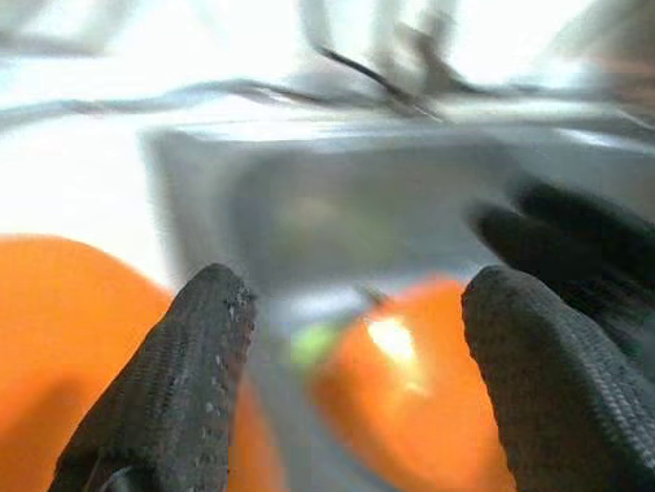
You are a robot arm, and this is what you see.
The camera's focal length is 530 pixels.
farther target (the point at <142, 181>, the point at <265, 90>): the point at <265, 90>
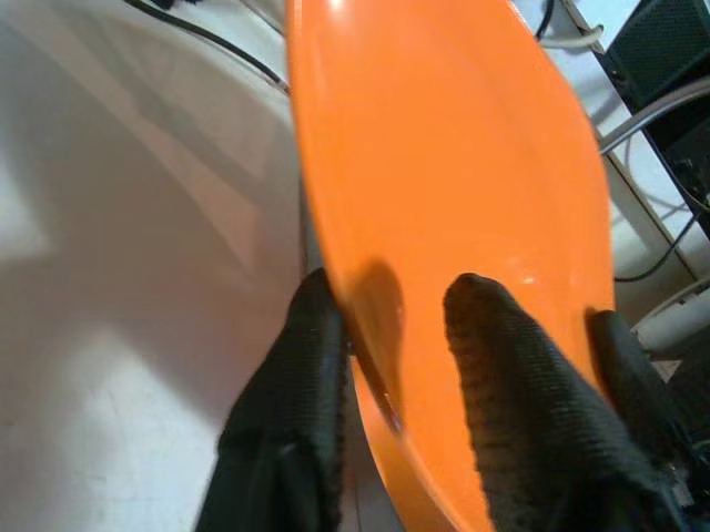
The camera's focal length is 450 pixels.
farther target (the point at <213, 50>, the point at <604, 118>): the point at <604, 118>
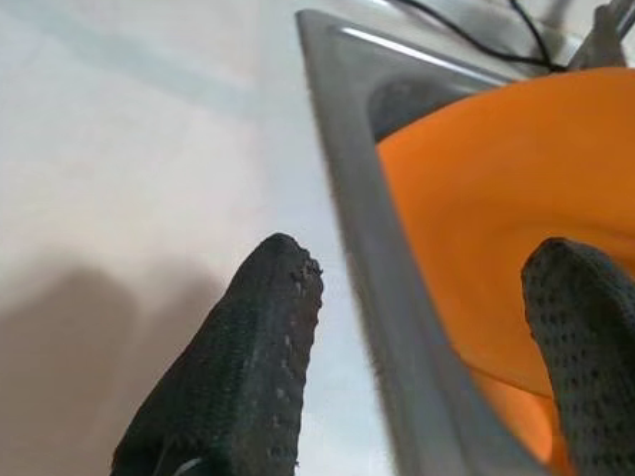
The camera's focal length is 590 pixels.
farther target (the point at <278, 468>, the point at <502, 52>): the point at <502, 52>
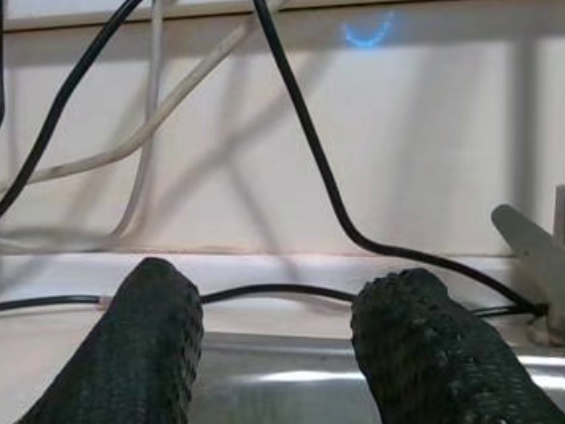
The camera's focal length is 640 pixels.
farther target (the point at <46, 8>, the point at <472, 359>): the point at <46, 8>
